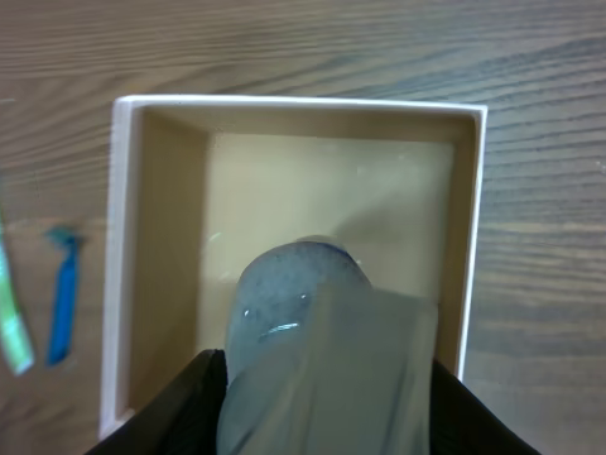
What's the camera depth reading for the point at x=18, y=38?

approx. 36.0 centimetres

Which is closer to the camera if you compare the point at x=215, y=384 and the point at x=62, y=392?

the point at x=215, y=384

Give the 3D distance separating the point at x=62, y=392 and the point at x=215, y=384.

approx. 35.5 centimetres

